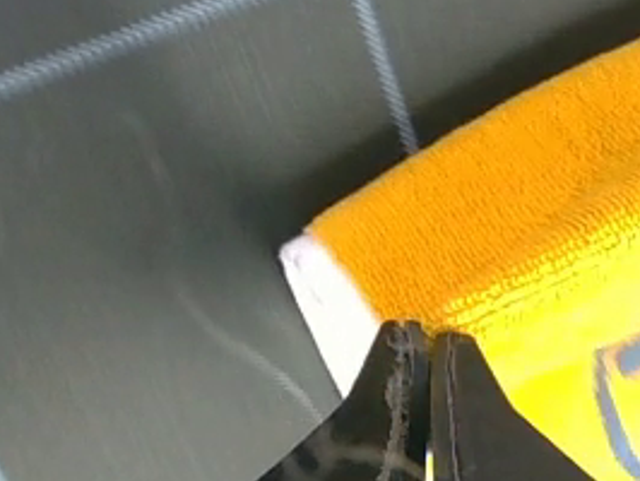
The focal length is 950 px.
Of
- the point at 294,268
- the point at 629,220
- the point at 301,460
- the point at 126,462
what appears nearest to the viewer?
the point at 301,460

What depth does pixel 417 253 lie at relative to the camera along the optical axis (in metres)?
0.160

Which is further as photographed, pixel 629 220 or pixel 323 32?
pixel 323 32

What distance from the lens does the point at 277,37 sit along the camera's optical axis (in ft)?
0.629

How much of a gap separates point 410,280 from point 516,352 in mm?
21

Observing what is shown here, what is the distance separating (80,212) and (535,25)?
4.07 inches

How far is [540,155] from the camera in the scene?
0.165 m

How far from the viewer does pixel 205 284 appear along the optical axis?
200 mm

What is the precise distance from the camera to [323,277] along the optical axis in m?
0.170

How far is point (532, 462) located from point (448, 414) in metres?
0.017

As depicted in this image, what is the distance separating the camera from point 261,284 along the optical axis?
0.203m

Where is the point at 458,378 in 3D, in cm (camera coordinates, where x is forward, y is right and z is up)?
(11.7, 1.7, -1.7)

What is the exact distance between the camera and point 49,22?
0.594ft

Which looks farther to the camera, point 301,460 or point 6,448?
point 6,448

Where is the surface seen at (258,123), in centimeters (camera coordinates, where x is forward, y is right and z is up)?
(19.5, -1.2, 2.4)

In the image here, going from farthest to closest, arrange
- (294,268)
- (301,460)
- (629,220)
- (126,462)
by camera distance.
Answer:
(126,462), (294,268), (629,220), (301,460)

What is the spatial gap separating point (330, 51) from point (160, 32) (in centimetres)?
3.4

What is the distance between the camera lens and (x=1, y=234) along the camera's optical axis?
0.188 meters

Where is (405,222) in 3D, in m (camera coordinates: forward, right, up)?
(0.164, 0.015, 0.003)

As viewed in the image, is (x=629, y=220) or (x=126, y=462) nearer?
(x=629, y=220)

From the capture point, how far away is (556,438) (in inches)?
8.57

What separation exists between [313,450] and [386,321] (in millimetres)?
53

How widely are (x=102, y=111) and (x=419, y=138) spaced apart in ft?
0.213
